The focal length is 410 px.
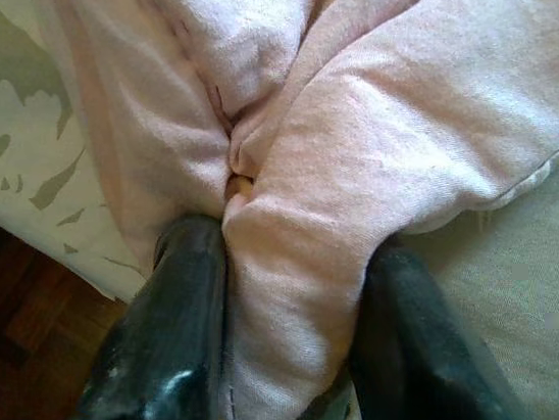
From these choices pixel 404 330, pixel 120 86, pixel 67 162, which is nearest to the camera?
pixel 404 330

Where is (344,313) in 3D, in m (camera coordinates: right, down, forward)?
(0.012, 0.019, 0.075)

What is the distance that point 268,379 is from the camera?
0.079m

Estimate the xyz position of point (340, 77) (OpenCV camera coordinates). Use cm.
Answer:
(1.1, -2.5, 7.7)

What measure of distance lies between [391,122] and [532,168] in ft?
0.107

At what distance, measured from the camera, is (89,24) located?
8.2 cm

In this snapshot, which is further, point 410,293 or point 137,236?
point 137,236

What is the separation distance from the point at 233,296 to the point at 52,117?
0.241 feet

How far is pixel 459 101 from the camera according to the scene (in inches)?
2.97

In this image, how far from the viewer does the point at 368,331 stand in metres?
0.073

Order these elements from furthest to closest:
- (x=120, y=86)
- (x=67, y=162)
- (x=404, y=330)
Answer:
(x=67, y=162)
(x=120, y=86)
(x=404, y=330)

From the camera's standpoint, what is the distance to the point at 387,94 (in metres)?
0.076

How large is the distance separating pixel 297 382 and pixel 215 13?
7.1cm

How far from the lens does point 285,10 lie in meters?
0.080

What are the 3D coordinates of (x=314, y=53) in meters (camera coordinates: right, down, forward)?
(0.007, -0.031, 0.082)

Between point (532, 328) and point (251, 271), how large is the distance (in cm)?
6.6

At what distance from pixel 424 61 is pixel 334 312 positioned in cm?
4.9

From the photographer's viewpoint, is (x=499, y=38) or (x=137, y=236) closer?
(x=499, y=38)

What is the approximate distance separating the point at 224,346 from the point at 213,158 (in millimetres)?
39

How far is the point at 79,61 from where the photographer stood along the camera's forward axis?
9.1 centimetres

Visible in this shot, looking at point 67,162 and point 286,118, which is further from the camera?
point 67,162

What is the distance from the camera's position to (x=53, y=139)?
0.363 feet

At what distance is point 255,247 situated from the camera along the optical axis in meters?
0.079
